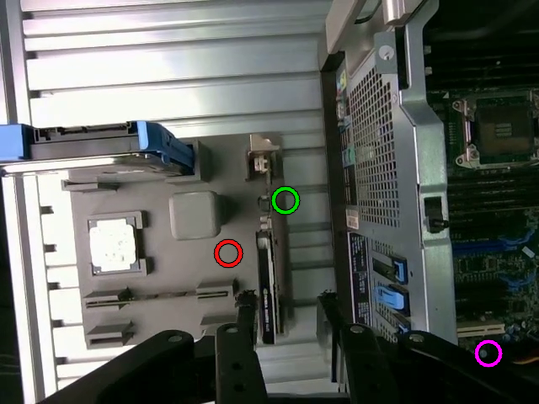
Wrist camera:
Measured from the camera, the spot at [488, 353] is 34 centimetres away.
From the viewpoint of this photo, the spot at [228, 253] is 34 centimetres away.
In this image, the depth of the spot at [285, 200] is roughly 35 centimetres.
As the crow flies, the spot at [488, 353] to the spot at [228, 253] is 28 centimetres.
